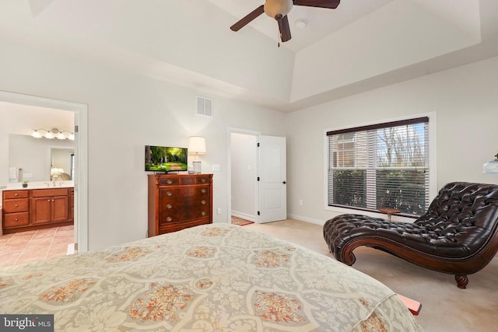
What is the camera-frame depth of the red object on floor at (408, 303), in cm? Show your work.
Opposite edges: (397, 295), (421, 305)
Physical size across the view ~ 15.8 cm
Apparent size = sqrt((421 - 397)**2 + (305 - 295)**2) = 26 px
Focal length ~ 220 px
Distance = focal length * physical size / apparent size = 220 * 15.8 / 26 = 133.7 cm
